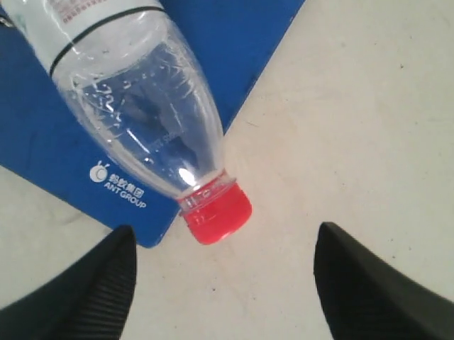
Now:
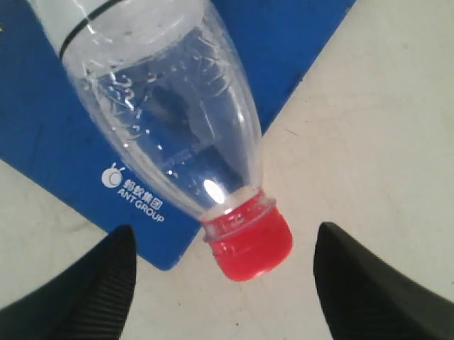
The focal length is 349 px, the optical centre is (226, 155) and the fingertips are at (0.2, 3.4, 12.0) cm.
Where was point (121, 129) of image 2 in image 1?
[104, 131]
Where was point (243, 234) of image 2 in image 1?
[210, 204]
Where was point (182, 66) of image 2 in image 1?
[151, 74]
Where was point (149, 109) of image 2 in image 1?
[127, 112]
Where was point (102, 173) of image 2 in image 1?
[90, 171]
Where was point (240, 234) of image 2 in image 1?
[207, 205]
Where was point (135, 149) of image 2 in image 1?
[117, 145]
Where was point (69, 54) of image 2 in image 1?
[58, 71]
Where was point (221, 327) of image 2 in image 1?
[200, 293]
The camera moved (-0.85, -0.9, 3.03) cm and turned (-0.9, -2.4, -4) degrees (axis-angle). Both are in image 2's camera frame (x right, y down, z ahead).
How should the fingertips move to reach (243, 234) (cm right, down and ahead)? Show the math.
Match in image 1: (210, 204)
Lens distortion: small
Without the rotation = (210, 204) rotated by (0.9, 2.4, 4) degrees = (221, 198)
Disparity in y = 198 - 234 = -36 px
Pixels from centre = 198 - 155 = 43 px
Depth = (focal length · move down - pixels from centre · move ahead) / disparity = (349 · (-0.9) - 43 · 3.03) / (-36) = (-314.1 - 130.29) / (-36) = -444.39 / (-36) = 12.3 cm
Right of the camera = (x - centre x) · depth / focal length = (243 - 226) · 12.3 / 349 = 0.6 cm
Down from the camera = (y - centre y) · depth / focal length = (234 - 155) · 12.3 / 349 = 2.8 cm
Offset = (right, down, depth) - fingertips = (0.6, 2.8, 12.3) - (0.2, 3.4, 12.0) = (0.4, -0.6, 0.3) cm
Would closing now pinch that exact spot? yes
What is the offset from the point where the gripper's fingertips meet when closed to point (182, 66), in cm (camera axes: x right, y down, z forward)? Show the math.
Match in image 1: (151, 74)
Lens distortion: small
Without the rotation = (151, 74) rotated by (0.9, 2.4, 4) degrees = (172, 64)
Disparity in x = 172 - 182 = -10 px
Pixels from centre = 172 - 226 = -54 px
Depth = (focal length · move right - pixels from centre · move ahead) / disparity = (349 · (-0.85) - (-54) · 3.03) / (-10) = (-296.65 - (-163.62)) / (-10) = -133.03 / (-10) = 13.3 cm
Right of the camera = (x - centre x) · depth / focal length = (182 - 226) · 13.3 / 349 = -1.7 cm
Down from the camera = (y - centre y) · depth / focal length = (66 - 155) · 13.3 / 349 = -3.4 cm
Offset = (right, down, depth) - fingertips = (-1.7, -3.4, 13.3) - (0.2, 3.4, 12.0) = (-1.9, -6.8, 1.3) cm
Would closing now pinch that exact spot? no
